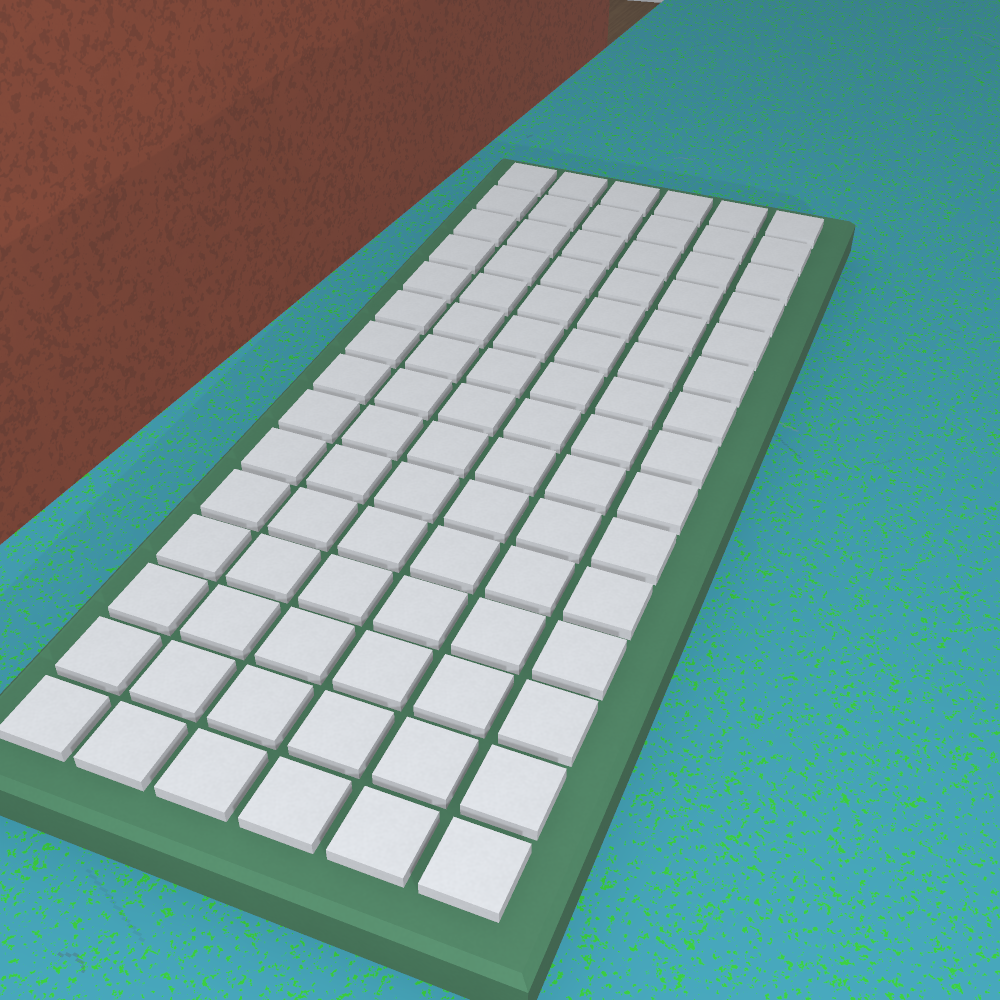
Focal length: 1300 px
The z-distance from the camera to the spot at (961, 341) is 40.5 cm.
The z-distance from the camera to the spot at (907, 511) is 34.3 cm.
The depth of the keyboard seen at (438, 582) is 30.1 cm.
